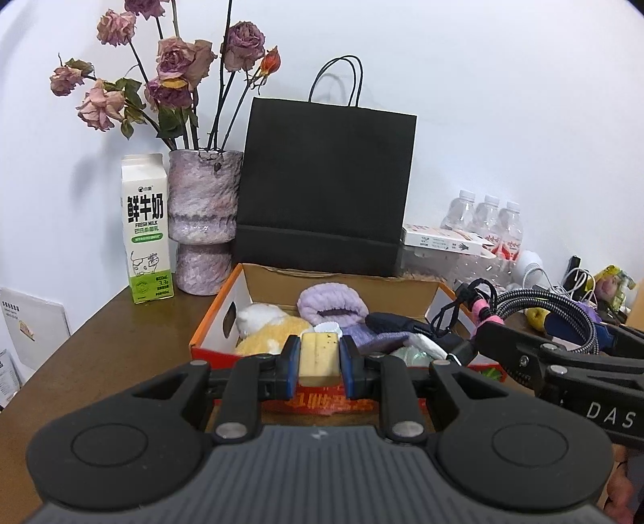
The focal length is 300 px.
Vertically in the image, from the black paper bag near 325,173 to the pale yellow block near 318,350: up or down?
down
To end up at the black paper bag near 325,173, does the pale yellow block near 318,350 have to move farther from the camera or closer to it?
farther
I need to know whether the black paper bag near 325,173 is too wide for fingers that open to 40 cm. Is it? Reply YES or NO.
NO
